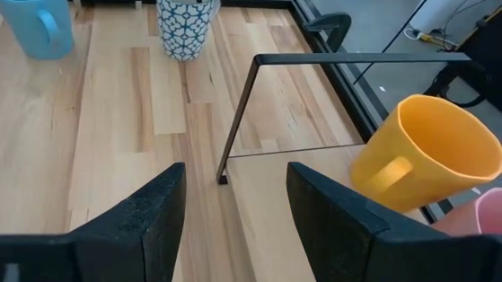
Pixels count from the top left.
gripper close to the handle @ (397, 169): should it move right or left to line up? right
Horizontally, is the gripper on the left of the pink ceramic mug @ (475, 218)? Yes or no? yes
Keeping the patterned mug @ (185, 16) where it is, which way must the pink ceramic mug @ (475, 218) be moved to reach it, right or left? left
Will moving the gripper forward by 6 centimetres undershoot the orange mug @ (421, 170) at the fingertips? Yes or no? yes
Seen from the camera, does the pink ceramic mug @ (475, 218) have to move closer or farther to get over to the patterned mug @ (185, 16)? farther
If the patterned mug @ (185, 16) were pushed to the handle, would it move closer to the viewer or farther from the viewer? closer
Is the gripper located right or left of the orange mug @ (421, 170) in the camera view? left
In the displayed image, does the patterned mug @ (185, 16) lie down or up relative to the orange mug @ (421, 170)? up
